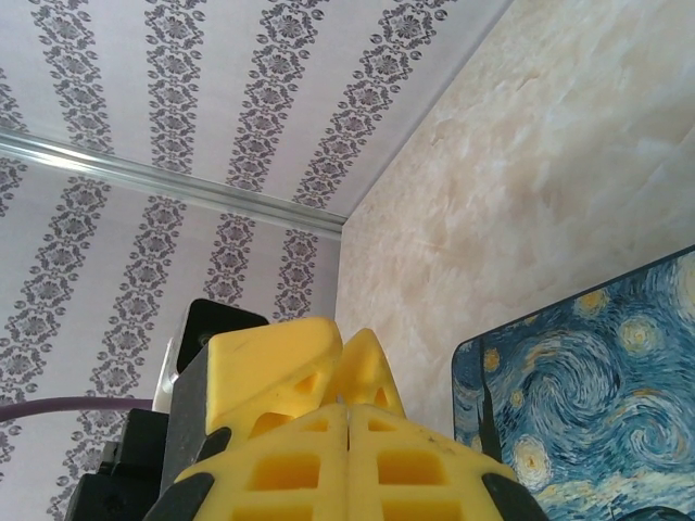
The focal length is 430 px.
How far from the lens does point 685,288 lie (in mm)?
144

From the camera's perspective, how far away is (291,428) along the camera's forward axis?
78 mm

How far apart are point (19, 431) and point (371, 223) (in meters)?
0.597

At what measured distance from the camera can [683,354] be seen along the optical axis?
0.141 meters

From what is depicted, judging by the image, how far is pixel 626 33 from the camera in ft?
0.941

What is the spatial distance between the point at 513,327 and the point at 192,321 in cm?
15.9

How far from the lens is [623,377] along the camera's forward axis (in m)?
0.159

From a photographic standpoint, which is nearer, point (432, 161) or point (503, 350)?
point (503, 350)

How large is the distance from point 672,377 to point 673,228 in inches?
4.84

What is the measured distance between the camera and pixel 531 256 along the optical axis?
32.8cm

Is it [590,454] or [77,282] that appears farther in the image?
[77,282]

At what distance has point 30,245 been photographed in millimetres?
693

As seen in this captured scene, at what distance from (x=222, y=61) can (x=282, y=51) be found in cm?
8.9

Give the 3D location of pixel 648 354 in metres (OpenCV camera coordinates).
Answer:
(0.108, 0.032, 0.151)

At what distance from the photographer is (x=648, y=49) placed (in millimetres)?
267

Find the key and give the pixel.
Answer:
(348,399)

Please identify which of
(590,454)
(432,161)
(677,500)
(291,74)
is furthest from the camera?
(291,74)

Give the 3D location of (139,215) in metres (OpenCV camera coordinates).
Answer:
(-0.382, -0.091, 0.779)
